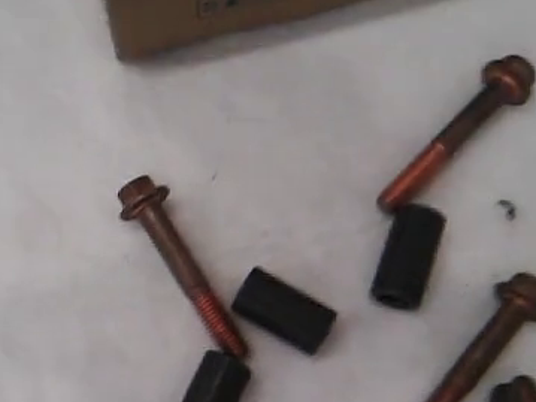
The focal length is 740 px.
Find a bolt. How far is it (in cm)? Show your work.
Pixel: (511, 75)
Edges: (389, 184), (530, 63)
Apparent size = sqrt((530 - 389)**2 + (184 - 63)**2) = 186 px
Physical size ~ 5.9 cm
Distance from the camera = focal length * physical size / apparent size = 740 * 5.9 / 186 = 23.5 cm
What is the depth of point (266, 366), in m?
0.24
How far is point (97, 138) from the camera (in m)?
0.26
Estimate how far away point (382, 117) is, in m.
0.25
